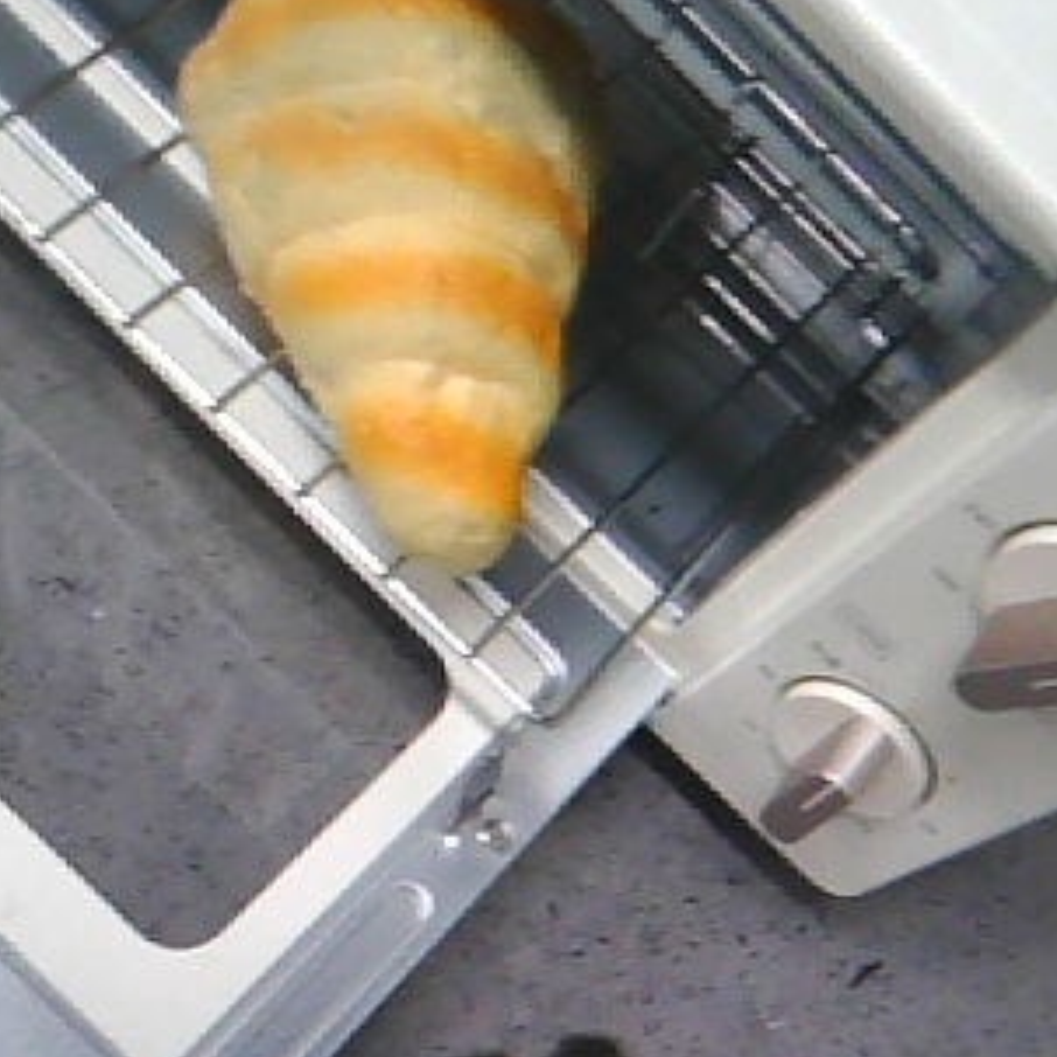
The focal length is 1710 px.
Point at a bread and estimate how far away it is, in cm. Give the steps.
Pixel: (386, 103)
Endpoints: (225, 239), (586, 239)
Span in the image = 586 − 225 = 361 px
Real span ≈ 6.9 cm
Depth = focal length × real span / span in the image = 1710 × 6.9 / 361 = 32.7 cm
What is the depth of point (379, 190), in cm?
31.2
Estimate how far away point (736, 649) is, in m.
0.353
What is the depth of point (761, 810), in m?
0.387
